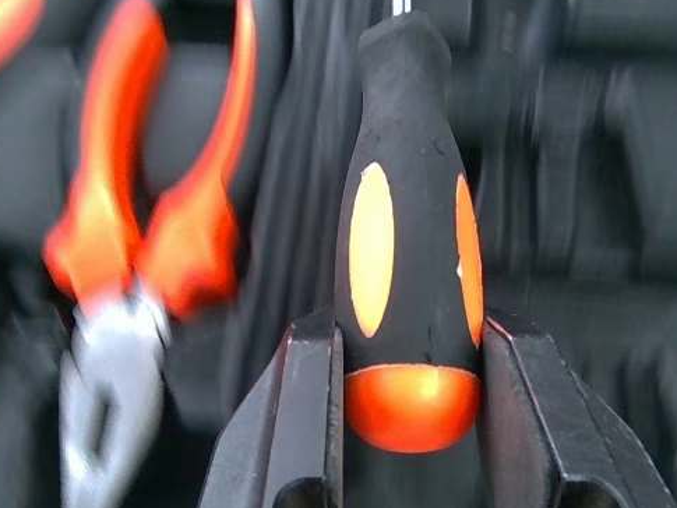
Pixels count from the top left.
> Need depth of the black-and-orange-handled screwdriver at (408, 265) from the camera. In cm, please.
8.5 centimeters
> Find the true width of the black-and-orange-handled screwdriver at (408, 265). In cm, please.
2.4 centimeters
